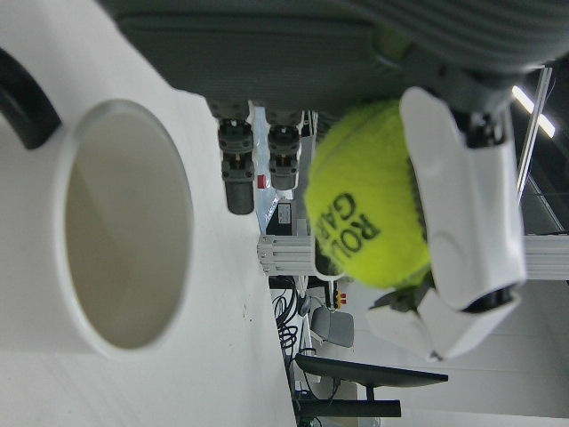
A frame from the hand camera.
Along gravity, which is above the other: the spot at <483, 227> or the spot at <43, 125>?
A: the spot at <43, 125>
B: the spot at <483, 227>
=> B
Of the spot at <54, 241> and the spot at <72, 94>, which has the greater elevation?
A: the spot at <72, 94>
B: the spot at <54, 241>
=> B
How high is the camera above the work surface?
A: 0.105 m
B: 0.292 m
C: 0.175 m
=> C
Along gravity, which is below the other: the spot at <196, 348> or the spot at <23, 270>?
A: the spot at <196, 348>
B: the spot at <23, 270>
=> A
